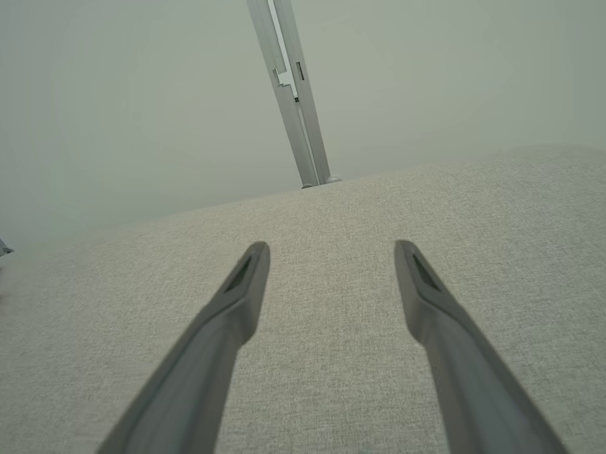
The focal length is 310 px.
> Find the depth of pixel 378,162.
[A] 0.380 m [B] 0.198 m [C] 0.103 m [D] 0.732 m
[D] 0.732 m
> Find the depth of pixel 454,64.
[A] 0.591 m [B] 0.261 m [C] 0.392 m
[A] 0.591 m
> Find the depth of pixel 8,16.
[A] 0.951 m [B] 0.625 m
[B] 0.625 m
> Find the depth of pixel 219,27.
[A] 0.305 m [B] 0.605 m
[B] 0.605 m
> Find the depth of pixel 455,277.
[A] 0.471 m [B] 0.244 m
[B] 0.244 m
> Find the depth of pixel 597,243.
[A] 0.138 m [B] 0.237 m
[B] 0.237 m
